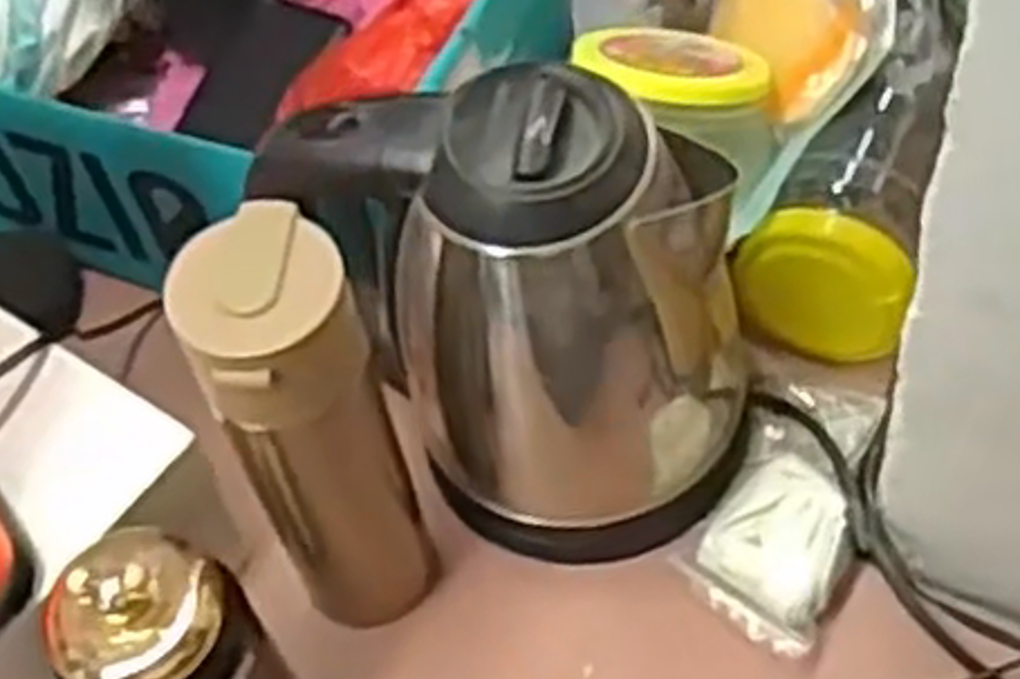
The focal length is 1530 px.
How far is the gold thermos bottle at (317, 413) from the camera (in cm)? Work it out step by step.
Endpoints: (214, 224), (412, 611)
Actual size ≈ 18.2 cm
Apparent size = √((412 − 214)² + (611 − 224)²) = 435 px
Depth = focal length × actual size ÷ apparent size = 1530 × 18.2 ÷ 435 = 64.0 cm
